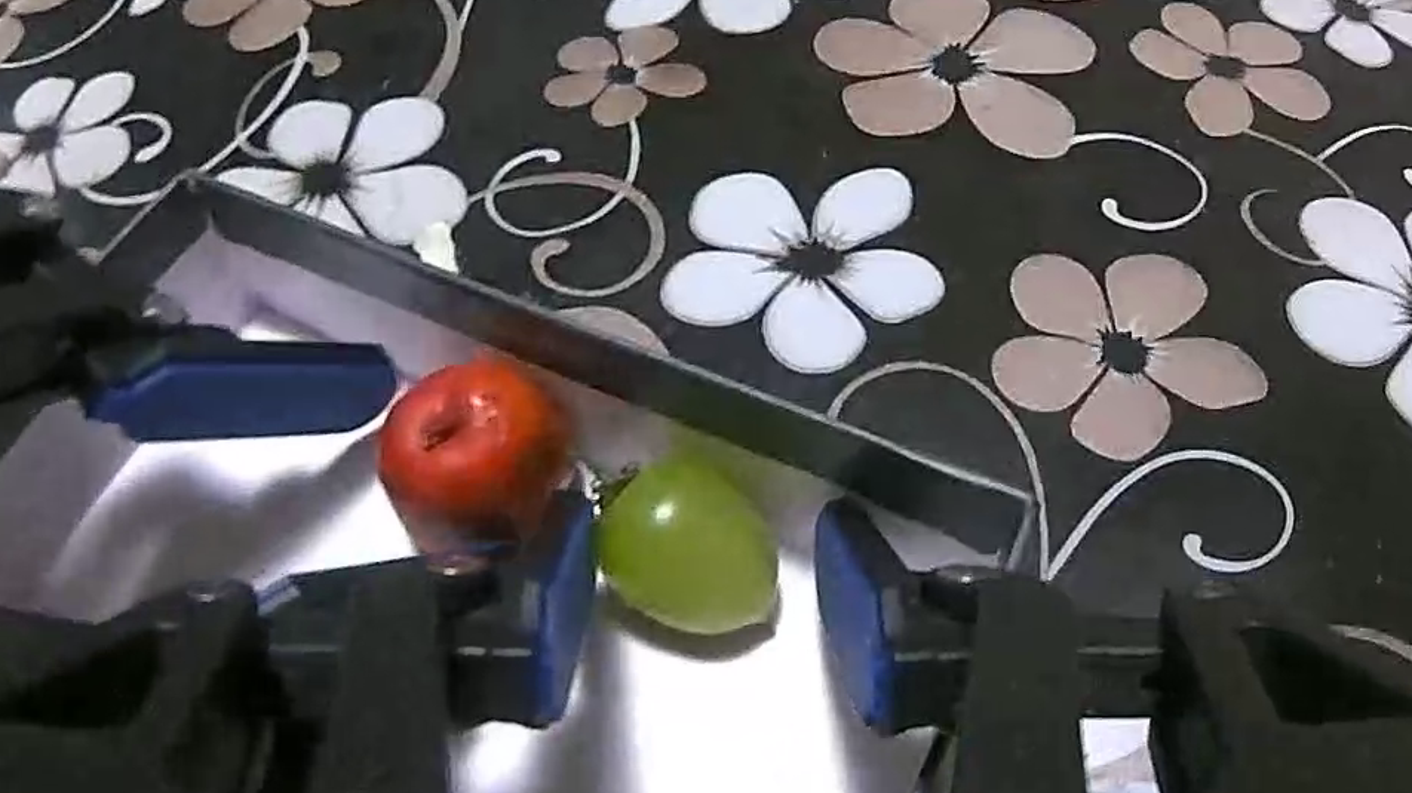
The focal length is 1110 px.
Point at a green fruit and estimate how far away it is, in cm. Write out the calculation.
Position in the image: (688, 543)
Endpoints: (622, 488), (757, 622)
Apparent size = √((757 − 622)² + (622 − 488)²) = 190 px
Actual size ≈ 3.1 cm
Depth = focal length × actual size ÷ apparent size = 1110 × 3.1 ÷ 190 = 18.1 cm
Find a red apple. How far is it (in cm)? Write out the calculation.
Position in the image: (472, 451)
Endpoints: (391, 503), (566, 408)
Apparent size = √((566 − 391)² + (503 − 408)²) = 199 px
Actual size ≈ 3.4 cm
Depth = focal length × actual size ÷ apparent size = 1110 × 3.4 ÷ 199 = 19.0 cm
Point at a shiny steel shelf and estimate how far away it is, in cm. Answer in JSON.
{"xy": [162, 515], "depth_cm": 20.3}
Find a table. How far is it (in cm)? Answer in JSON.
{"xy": [978, 57], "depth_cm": 27.6}
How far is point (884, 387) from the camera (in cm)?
21.4
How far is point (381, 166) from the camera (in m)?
0.269
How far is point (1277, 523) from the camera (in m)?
0.181
